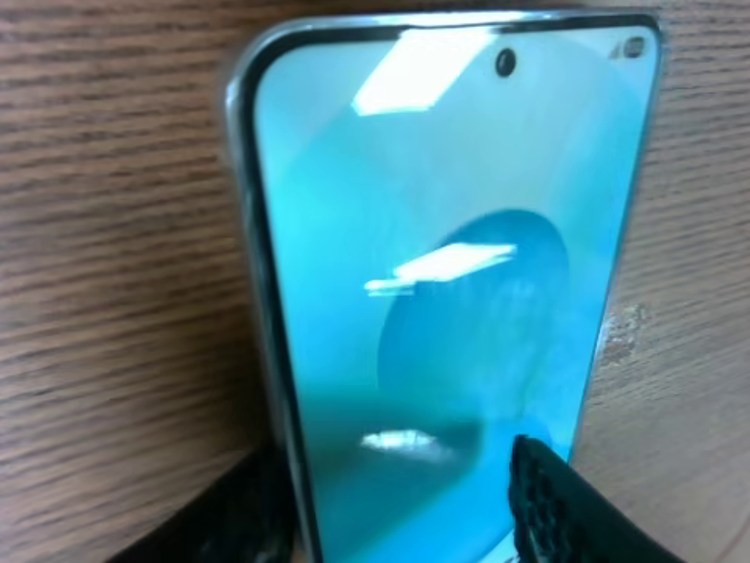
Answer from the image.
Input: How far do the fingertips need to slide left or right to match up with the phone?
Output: right by 0.005 meters
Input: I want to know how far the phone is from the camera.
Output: 0.071 meters
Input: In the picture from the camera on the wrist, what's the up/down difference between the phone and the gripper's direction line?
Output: up by 0.060 meters
